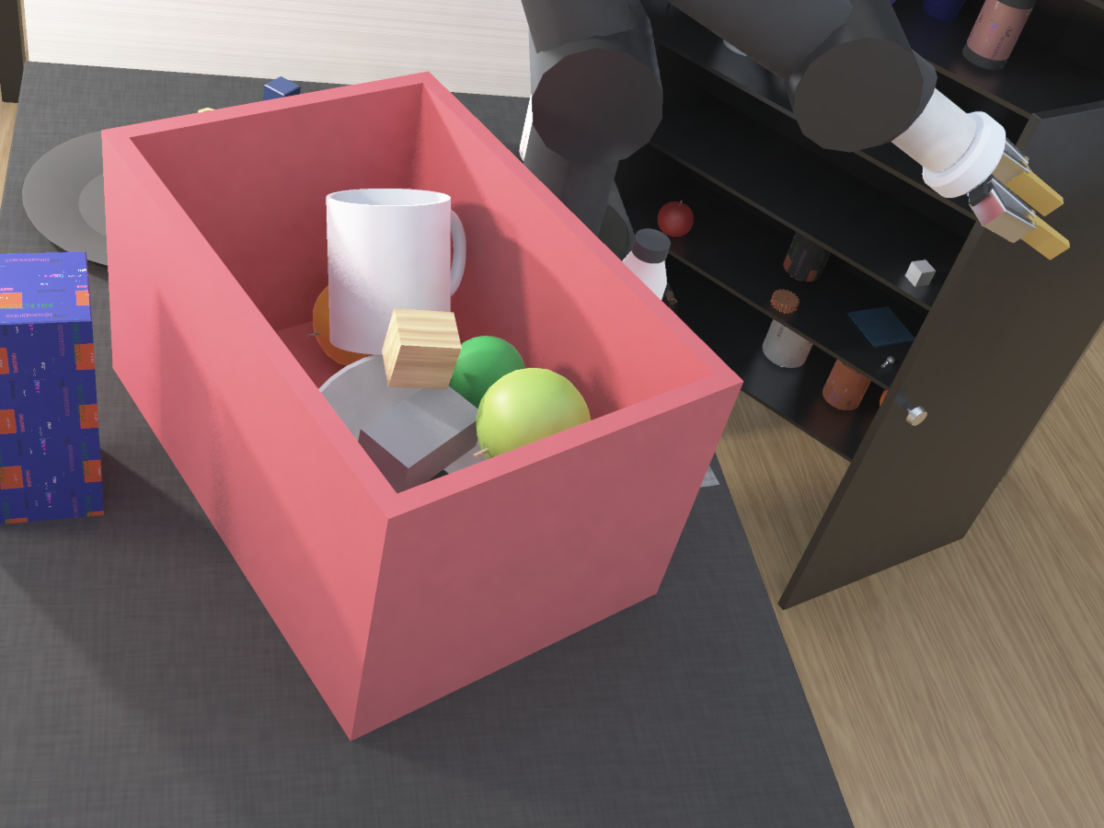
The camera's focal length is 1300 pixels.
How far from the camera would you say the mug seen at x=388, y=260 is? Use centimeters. Looking through the camera, the mug seen at x=388, y=260 is about 91.0 cm away.
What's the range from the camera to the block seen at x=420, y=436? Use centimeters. Relative to the camera, the block seen at x=420, y=436 sits at a depth of 84.2 cm.
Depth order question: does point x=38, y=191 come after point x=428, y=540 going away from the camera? Yes.
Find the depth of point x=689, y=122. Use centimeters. Measured from the camera, point x=689, y=122 is 223.9 cm away.
